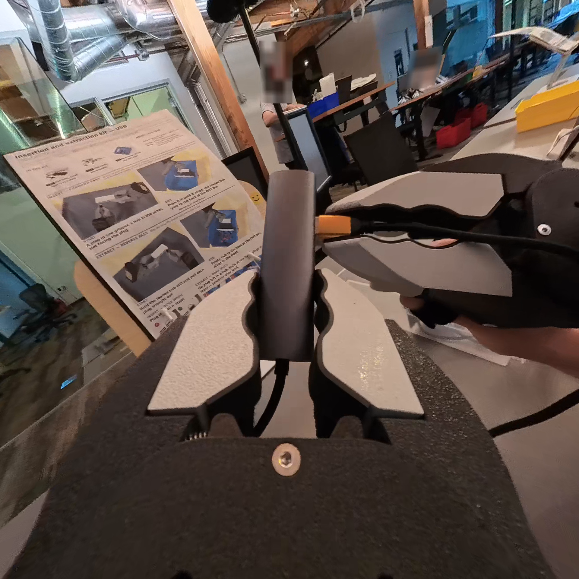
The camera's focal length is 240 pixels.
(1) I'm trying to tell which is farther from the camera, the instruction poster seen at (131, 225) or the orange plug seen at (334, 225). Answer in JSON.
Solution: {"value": "instruction poster"}
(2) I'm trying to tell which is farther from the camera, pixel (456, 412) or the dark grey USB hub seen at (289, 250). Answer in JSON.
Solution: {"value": "dark grey USB hub seen at (289, 250)"}
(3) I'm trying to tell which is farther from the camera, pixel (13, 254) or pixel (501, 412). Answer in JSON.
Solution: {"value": "pixel (13, 254)"}
